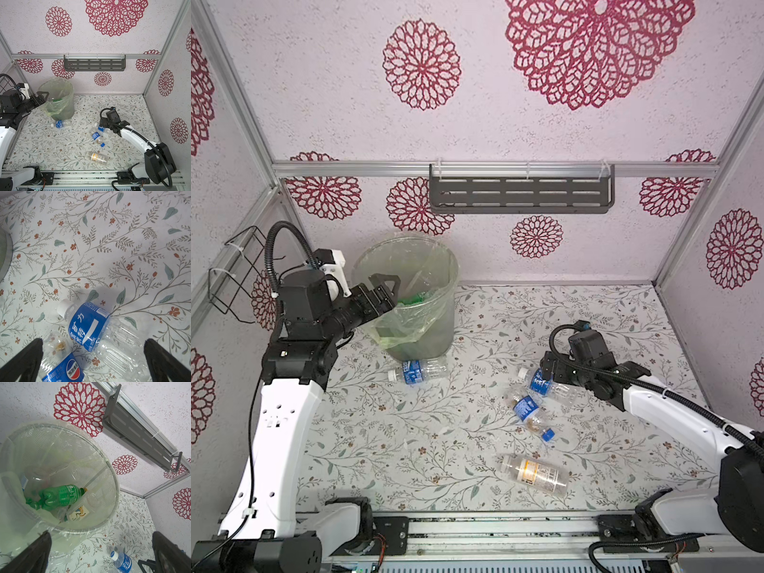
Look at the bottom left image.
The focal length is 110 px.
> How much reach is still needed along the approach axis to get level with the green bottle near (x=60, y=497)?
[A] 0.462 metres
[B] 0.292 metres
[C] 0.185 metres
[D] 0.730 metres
C
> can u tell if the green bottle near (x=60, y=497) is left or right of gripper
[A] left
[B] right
A
